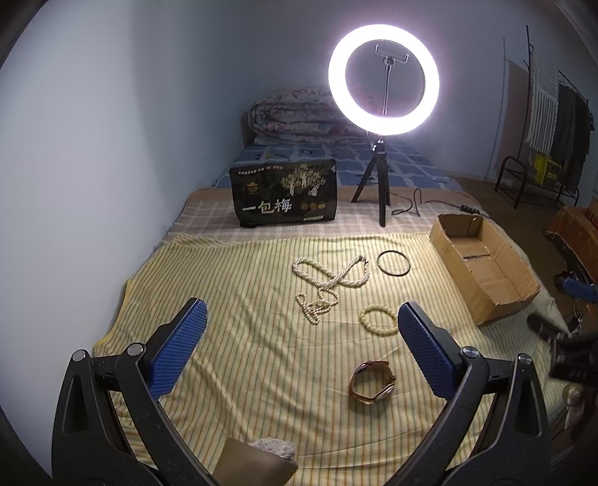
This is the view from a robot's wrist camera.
Input: Assuming x increases rightward, does the open cardboard box at column 482, row 262 have a smaller x-coordinate than the image's centre pixel?
Output: No
Input: Which side of centre would the open cardboard box at column 482, row 262 appear on in a copy of this photo wrongly mirrored left-to-right once, right or left?
Output: Left
